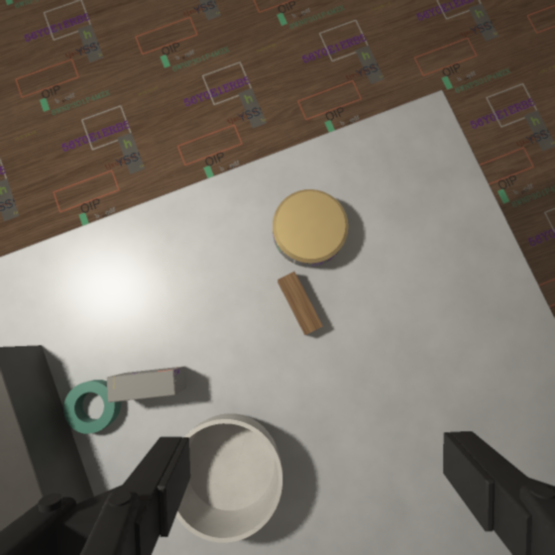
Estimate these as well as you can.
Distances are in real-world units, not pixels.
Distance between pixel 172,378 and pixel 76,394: 4.7 inches
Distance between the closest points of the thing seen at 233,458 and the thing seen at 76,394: 3.2 inches
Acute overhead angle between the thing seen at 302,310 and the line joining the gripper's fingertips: 64°
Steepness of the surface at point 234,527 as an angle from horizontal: 88°
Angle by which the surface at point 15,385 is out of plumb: 0°
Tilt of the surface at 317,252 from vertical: 89°
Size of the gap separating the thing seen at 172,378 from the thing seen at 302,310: 5.4 inches
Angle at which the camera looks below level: 82°
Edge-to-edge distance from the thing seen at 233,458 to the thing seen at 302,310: 4.2 inches
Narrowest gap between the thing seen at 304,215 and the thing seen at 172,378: 6.6 inches
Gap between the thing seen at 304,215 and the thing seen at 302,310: 0.4 inches
